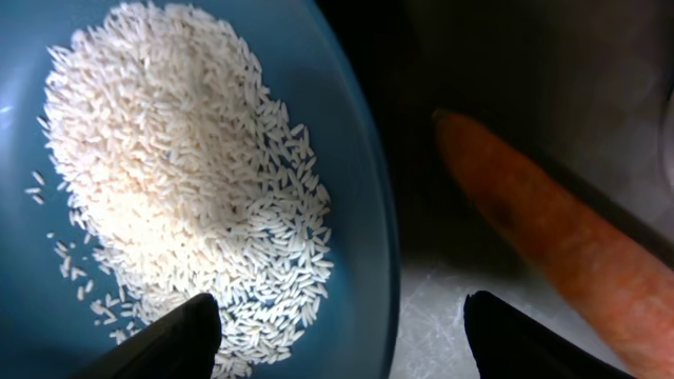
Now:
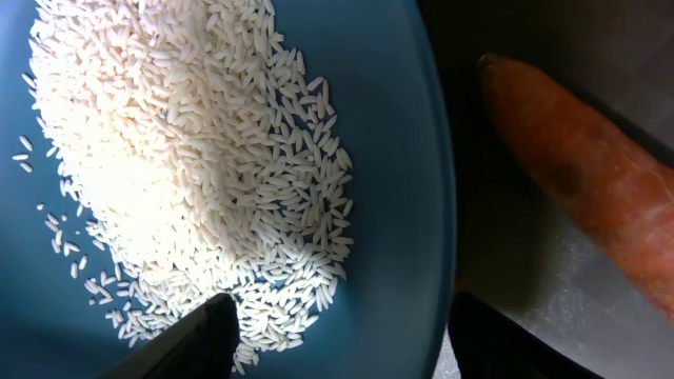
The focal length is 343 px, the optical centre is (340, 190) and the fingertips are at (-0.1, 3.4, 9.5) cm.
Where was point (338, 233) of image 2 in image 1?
[320, 257]
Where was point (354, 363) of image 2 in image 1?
[335, 372]
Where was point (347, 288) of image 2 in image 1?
[328, 304]
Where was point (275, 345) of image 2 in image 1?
[266, 358]
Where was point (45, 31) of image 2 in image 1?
[60, 81]
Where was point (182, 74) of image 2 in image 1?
[182, 121]
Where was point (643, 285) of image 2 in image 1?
[569, 301]
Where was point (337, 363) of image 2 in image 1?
[321, 373]
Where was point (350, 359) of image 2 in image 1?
[331, 368]
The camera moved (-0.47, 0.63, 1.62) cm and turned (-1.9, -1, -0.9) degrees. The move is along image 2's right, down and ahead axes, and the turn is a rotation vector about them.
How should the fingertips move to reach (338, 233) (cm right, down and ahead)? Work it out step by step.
Match in image 1: (320, 257)
Lens distortion: small
Without the rotation = (320, 257) rotated by (1.9, 1, 0.9) degrees = (325, 245)
Disparity in x = 325 - 338 = -13 px
Pixels from centre = 325 - 340 = -15 px
Depth = (focal length * move right - pixels from centre * move ahead) / disparity = (343 * (-0.47) - (-15) * 1.62) / (-13) = (-161.21 - (-24.3)) / (-13) = -136.91 / (-13) = 10.5 cm
Right of the camera = (x - centre x) * depth / focal length = (338 - 340) * 10.5 / 343 = -0.1 cm
Down from the camera = (y - centre y) * depth / focal length = (233 - 190) * 10.5 / 343 = 1.3 cm
Offset = (right, down, depth) - fingertips = (-0.1, 1.3, 10.5) - (-0.1, 3.4, 9.5) = (0.0, -2.1, 1.0) cm
Would closing now pinch that exact spot? no
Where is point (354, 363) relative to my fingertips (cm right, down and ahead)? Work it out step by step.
Match in image 1: (335, 372)
Lens distortion: small
Without the rotation = (335, 372) rotated by (1.9, 1, 0.9) degrees = (338, 358)
Disparity in x = 338 - 354 = -16 px
Pixels from centre = 338 - 340 = -2 px
Depth = (focal length * move right - pixels from centre * move ahead) / disparity = (343 * (-0.47) - (-2) * 1.62) / (-16) = (-161.21 - (-3.24)) / (-16) = -157.97 / (-16) = 9.9 cm
Right of the camera = (x - centre x) * depth / focal length = (354 - 340) * 9.9 / 343 = 0.4 cm
Down from the camera = (y - centre y) * depth / focal length = (363 - 190) * 9.9 / 343 = 5.0 cm
Offset = (right, down, depth) - fingertips = (0.4, 5.0, 9.9) - (-0.1, 3.4, 9.5) = (0.5, 1.6, 0.4) cm
Would closing now pinch that exact spot? maybe
